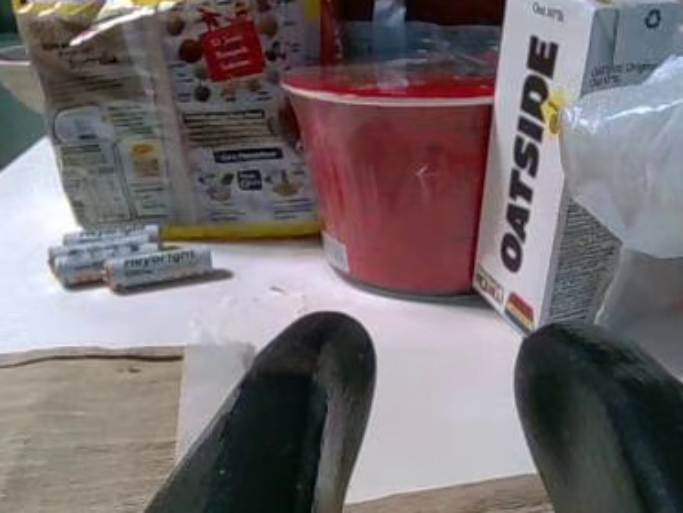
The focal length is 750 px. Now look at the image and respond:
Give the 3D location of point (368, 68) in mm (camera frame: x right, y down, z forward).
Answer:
(13, -85, 335)

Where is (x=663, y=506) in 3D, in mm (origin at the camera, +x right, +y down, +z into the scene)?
(27, 21, 60)

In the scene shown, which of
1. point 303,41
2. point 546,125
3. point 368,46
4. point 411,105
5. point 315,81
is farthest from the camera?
point 368,46

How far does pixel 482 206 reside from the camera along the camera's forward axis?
0.29 m

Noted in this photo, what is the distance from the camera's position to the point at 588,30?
21.3 cm

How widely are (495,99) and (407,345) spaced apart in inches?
3.82

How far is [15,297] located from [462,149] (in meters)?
0.21

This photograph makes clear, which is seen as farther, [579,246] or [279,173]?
[279,173]

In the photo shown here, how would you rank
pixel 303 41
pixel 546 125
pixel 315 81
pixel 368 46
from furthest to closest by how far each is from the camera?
pixel 368 46 > pixel 303 41 > pixel 315 81 > pixel 546 125

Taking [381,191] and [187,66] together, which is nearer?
[381,191]

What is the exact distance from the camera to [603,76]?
219mm

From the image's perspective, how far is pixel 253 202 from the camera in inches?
15.10

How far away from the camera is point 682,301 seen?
267mm

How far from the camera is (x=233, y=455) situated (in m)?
0.07

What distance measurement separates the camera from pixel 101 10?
37.0cm

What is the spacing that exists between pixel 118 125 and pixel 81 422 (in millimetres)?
184

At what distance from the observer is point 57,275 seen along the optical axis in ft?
1.16

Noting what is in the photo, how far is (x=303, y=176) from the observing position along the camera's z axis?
37.4 cm

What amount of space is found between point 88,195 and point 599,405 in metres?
0.36

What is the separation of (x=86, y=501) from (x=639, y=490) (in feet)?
0.58

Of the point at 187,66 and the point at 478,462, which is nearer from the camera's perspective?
the point at 478,462

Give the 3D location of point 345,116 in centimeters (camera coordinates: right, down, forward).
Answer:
(0.2, -5.5, 28.9)

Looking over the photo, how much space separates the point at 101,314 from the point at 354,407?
9.91 inches
